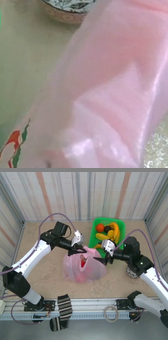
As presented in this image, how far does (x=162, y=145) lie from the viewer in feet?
1.340

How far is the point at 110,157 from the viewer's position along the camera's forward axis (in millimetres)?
81

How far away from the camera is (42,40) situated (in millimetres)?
463

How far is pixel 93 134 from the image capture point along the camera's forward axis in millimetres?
83

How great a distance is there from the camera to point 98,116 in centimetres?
8.6

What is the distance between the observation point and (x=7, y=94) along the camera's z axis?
16.11 inches

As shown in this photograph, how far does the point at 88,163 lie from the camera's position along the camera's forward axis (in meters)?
0.079

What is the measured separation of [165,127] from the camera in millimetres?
423

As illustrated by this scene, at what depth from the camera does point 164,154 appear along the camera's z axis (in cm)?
40.3
